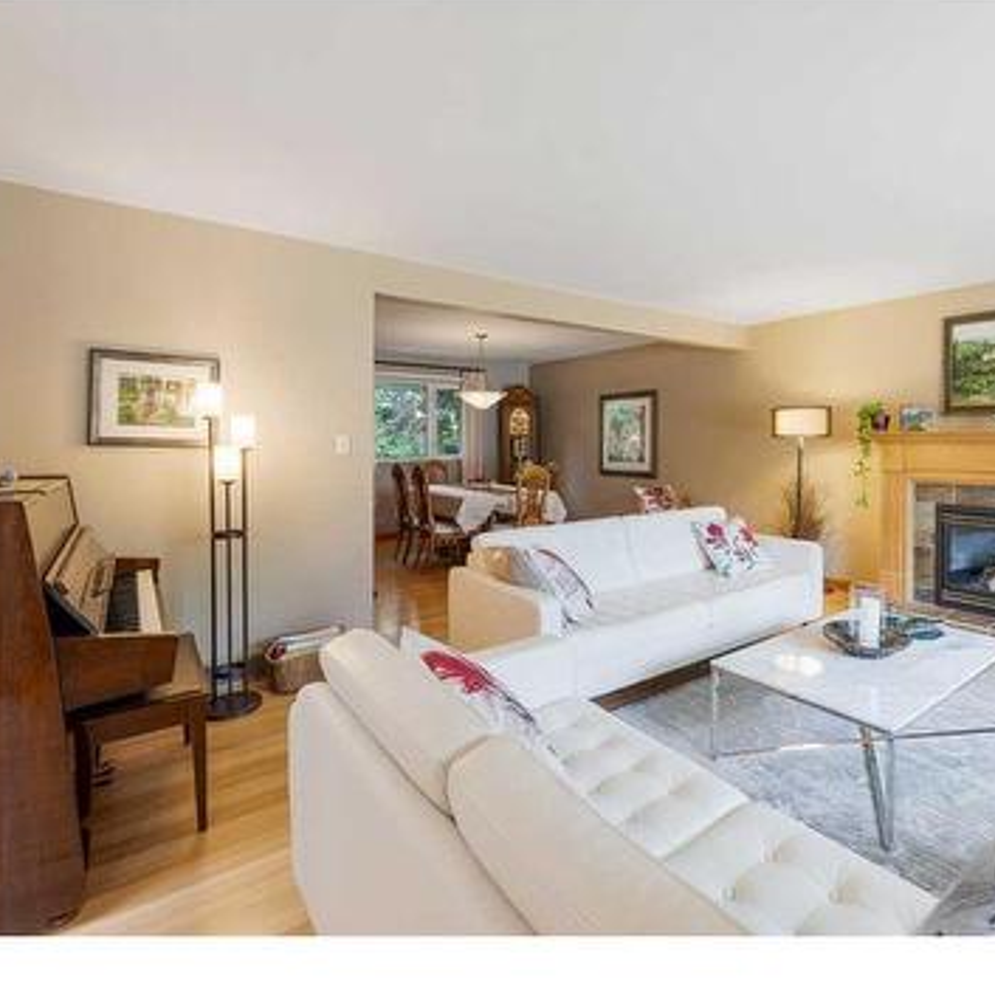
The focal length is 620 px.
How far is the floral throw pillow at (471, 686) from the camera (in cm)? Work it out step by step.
Opposite edges: (406, 629), (544, 745)
Actual span ≈ 43.2 cm
Apparent span = √((544 - 406)² + (745 - 629)²) = 180 px
Depth = focal length · actual span / apparent span = 620 · 43.2 / 180 = 148.8 cm
